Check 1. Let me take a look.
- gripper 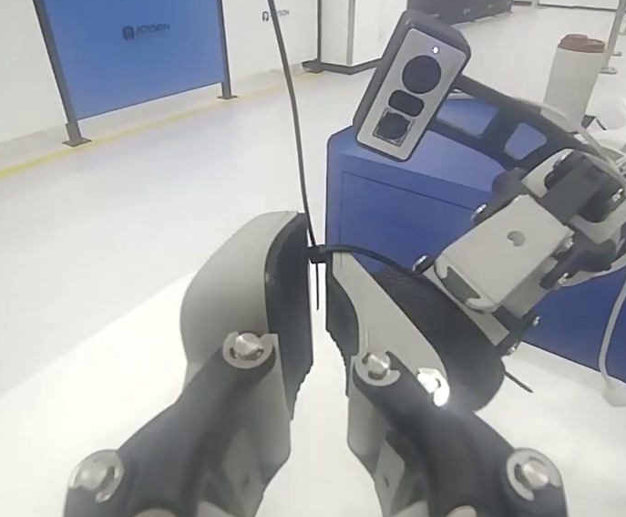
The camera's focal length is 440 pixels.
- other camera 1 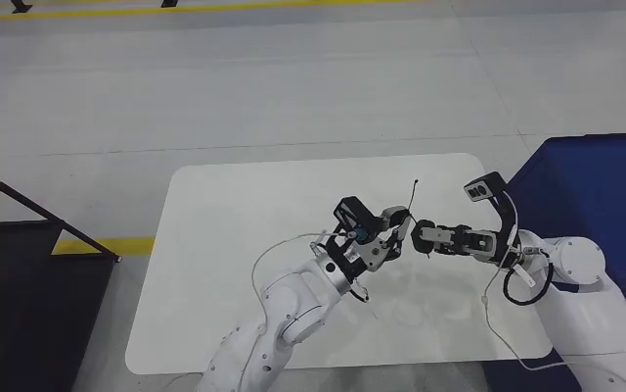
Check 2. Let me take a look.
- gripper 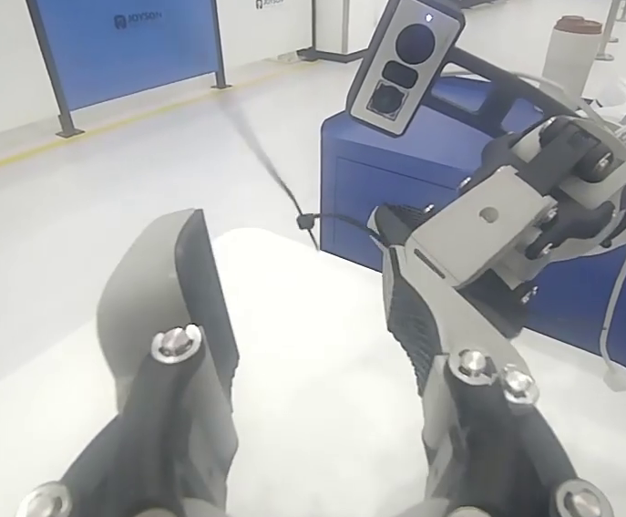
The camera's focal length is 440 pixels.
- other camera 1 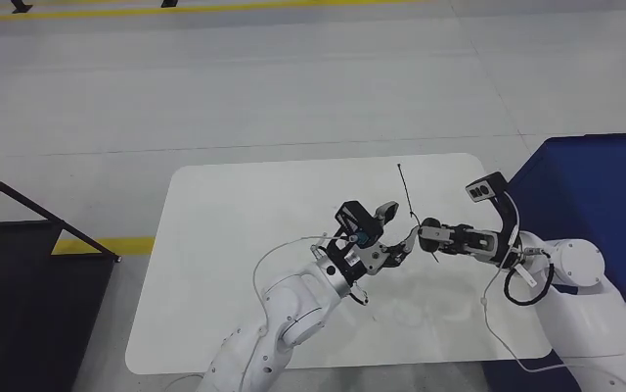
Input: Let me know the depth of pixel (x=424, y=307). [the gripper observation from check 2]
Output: About 0.102m.
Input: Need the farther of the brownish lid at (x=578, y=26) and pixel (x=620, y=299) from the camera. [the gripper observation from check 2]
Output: The brownish lid at (x=578, y=26) is farther.
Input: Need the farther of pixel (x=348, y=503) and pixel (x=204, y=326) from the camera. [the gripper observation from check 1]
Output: Pixel (x=348, y=503), it's more distant.
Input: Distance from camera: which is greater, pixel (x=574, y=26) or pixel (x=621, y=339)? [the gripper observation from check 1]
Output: Pixel (x=574, y=26) is further.
